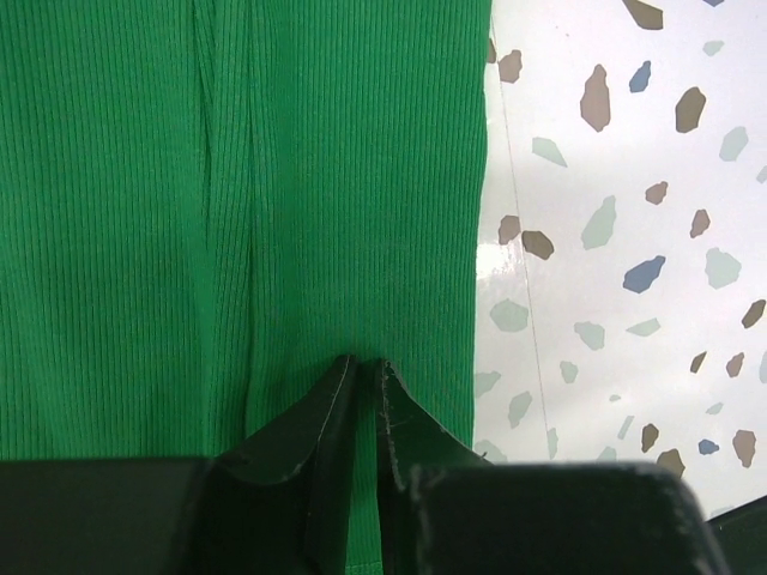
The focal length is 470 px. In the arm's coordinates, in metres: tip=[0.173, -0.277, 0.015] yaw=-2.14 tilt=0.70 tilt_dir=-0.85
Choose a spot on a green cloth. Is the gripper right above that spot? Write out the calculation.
Green cloth: at (241, 182)
Going straight down, the gripper lands at: (364, 367)
Error right in the image ≈ -0.035 m
Error up in the image ≈ 0.057 m
Image right, in the arm's axes = (cos(yaw), sin(yaw)) = (cos(-2.14), sin(-2.14)) = (-0.539, -0.842)
Image up, in the arm's axes = (-sin(yaw), cos(yaw)) = (0.842, -0.539)
Move = error right * image right + error up * image up = -0.035 * (-0.539, -0.842) + 0.057 * (0.842, -0.539) = (0.067, -0.001) m
New position = tip + move = (0.173, -0.277) + (0.067, -0.001) = (0.240, -0.278) m
Length of the move = sqrt(0.067^2 + (-0.001)^2) = 0.067 m
Lined up (within 0.02 m)? 0.067 >= 0.02, so no
